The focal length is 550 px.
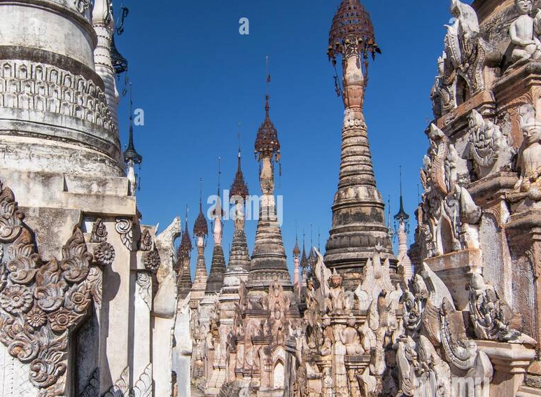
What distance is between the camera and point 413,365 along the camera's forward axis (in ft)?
24.8

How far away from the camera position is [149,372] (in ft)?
27.8

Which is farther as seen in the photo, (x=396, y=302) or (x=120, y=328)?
(x=396, y=302)

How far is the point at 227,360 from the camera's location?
24.1 meters

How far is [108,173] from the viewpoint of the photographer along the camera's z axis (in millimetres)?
9070

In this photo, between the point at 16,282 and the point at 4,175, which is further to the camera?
the point at 4,175

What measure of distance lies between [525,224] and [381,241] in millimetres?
12460

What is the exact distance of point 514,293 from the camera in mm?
6632

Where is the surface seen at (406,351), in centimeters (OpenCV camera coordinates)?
(195, 221, 790)

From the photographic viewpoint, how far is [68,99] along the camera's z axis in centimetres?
894

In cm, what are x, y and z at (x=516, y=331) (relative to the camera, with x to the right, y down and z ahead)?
(272, 148, 615)

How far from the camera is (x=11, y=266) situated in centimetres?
599

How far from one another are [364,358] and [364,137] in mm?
9890

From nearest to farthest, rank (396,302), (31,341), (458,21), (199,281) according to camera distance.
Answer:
1. (31,341)
2. (458,21)
3. (396,302)
4. (199,281)

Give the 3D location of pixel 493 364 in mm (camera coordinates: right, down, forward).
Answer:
(2569, 1919, 6358)

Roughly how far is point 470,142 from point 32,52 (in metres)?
6.71

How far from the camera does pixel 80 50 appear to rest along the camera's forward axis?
9.56 metres

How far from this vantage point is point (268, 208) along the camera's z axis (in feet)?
96.5

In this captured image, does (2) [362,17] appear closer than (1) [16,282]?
No

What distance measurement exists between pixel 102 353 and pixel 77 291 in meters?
1.96

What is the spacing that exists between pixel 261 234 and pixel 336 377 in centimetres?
1580

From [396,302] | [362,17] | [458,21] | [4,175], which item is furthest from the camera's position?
[362,17]

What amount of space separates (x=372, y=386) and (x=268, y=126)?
24769 mm
